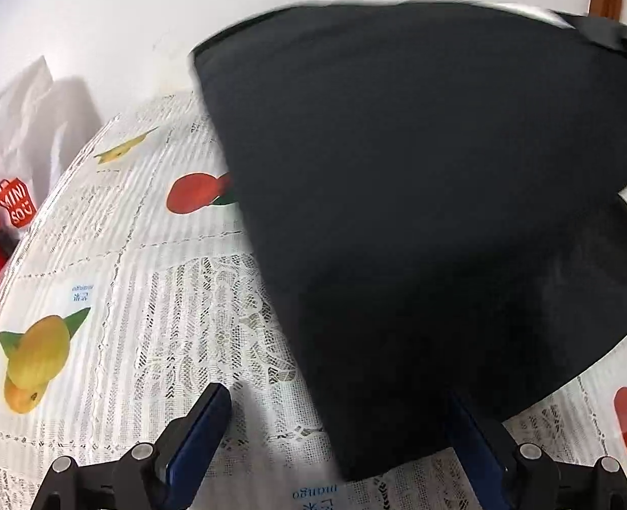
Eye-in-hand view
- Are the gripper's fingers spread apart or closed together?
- They are spread apart, with a wide gap between them.
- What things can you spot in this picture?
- I can see a dark piece of fabric, a patterned cloth with printed fruit, a white bag with a red logo, a pale wall and the two gripper fingers.
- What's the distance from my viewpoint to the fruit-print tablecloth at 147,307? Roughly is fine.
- 141 mm
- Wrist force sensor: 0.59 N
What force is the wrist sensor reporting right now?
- 0.59 N
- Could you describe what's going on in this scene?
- A gripper with dark fingers faces a surface covered by a pale cloth printed with fruit and lacy patterns. A large piece of dark fabric fills much of the view, and a white bag with a red logo sits off to the left by a pale wall.
